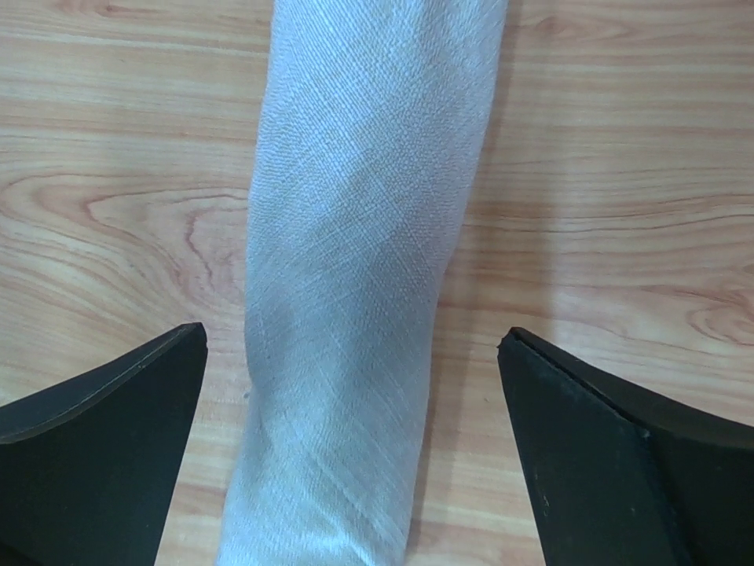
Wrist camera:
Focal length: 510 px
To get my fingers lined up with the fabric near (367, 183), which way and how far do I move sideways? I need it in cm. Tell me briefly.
For the fabric near (367, 183): 0.5cm to the right.
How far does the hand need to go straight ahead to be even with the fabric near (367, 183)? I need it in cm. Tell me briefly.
2.3cm forward.
